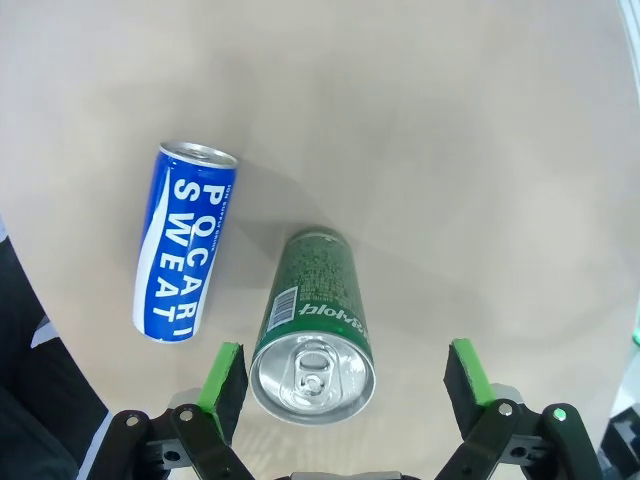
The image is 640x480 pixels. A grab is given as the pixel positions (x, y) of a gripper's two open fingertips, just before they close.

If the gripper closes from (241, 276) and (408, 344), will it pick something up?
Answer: Yes

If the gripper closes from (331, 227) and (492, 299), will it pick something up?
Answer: No

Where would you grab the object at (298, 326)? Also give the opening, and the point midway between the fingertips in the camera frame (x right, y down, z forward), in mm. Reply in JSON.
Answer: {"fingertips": [[235, 338], [392, 343]], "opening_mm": 74, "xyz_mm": [-2, 45, 165]}

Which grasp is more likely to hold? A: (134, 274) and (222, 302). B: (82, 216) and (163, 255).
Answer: A

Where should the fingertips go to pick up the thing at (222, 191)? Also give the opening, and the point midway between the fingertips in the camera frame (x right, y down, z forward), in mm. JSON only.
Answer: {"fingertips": [[140, 229], [232, 260]], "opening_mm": 71, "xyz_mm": [-92, -1, 238]}

